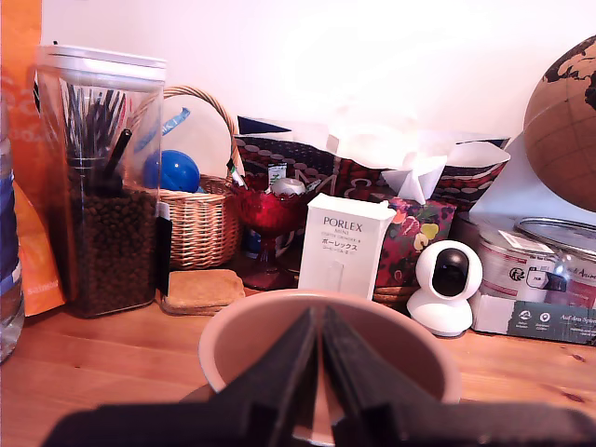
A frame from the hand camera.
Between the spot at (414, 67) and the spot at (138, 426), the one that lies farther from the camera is the spot at (414, 67).
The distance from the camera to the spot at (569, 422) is 2.1 in.
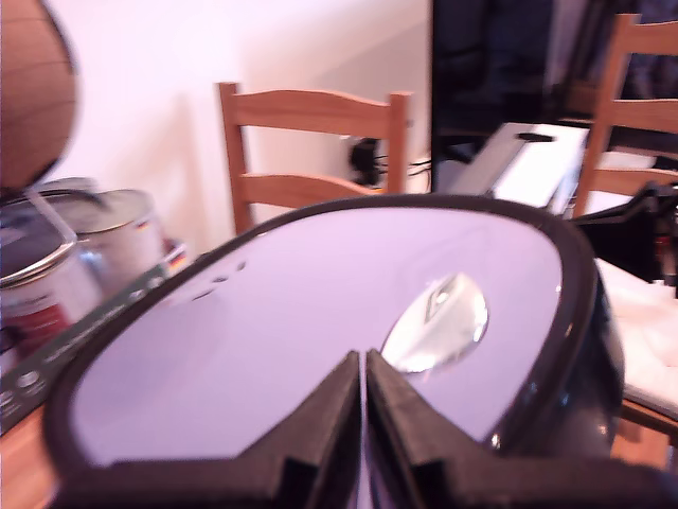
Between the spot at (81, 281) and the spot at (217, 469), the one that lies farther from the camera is the spot at (81, 281).
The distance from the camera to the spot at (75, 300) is 20.2 in.
